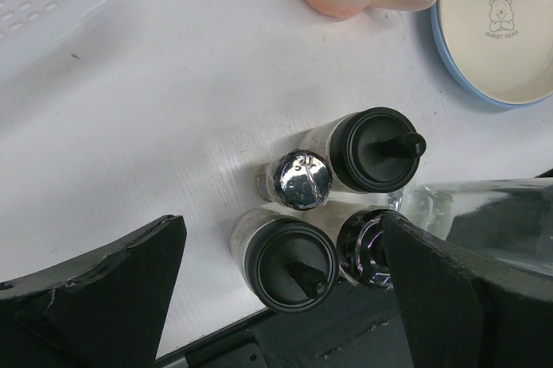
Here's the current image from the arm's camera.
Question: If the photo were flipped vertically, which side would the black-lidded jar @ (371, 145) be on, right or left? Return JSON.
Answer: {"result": "right"}

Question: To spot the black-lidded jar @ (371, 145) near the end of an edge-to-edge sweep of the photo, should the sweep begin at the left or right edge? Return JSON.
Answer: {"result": "left"}

